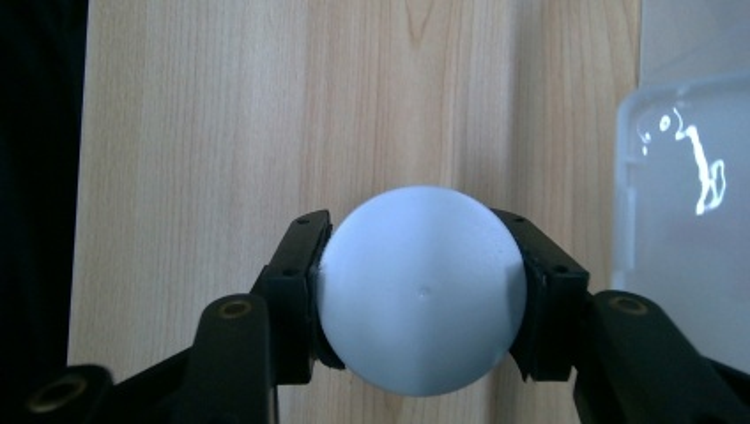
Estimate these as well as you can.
Prompt: For my lab report, what is the width of the white ball? Tell me briefly.
Response: Just about 42 mm.

Prompt: Can you tell how far the white ball is from the camera? Tell me briefly.
Response: Roughly 76 mm from the viewpoint.

